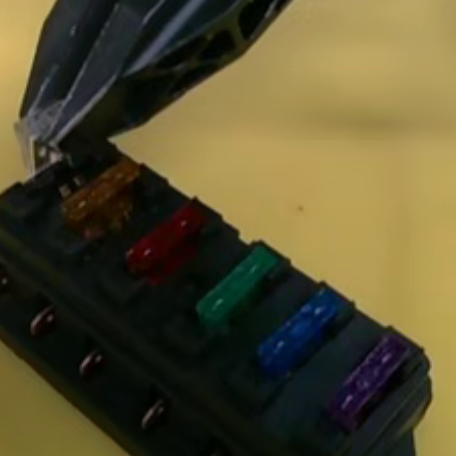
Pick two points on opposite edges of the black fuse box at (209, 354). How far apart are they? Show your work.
True size ~ 5.0 cm
Opposite edges: (127, 448), (289, 263)
Size in the image = sqrt((289 - 127)**2 + (448 - 263)**2) = 246 px
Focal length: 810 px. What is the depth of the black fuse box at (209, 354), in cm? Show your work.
Distance from the camera = focal length * true size / size in the image = 810 * 5.0 / 246 = 16.5 cm
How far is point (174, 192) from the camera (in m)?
0.177
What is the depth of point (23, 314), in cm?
18.3
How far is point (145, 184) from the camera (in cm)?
17.7
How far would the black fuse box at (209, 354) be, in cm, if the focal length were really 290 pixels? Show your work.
Distance from the camera = focal length * true size / size in the image = 290 * 5.0 / 246 = 5.9 cm
